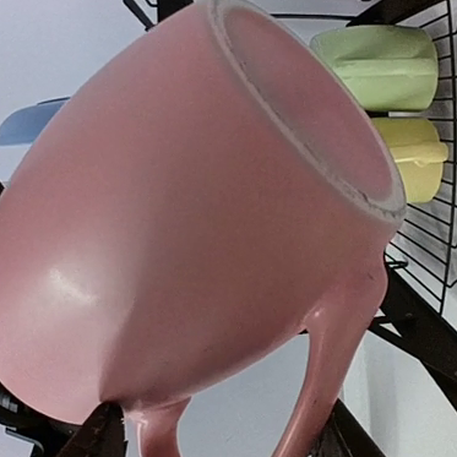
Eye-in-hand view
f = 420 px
Would the light green mug located at (380,66) need to be nudged right or left to be horizontally centred in the image?
=> left
Give the horizontal direction the yellow mug located at (411,153) has to move in to be centred in the image.
=> left
Tell me whether the yellow mug located at (411,153) needs to go down or up in the image to reach the light green mug located at (380,66).
=> up
If the gripper moves 40 centimeters straight forward, do its fingertips undershoot the position level with the yellow mug located at (411,153)?
=> no
Does a forward translation of 50 centimeters carry the gripper's fingertips past the point level with the light green mug located at (380,66)?
=> yes
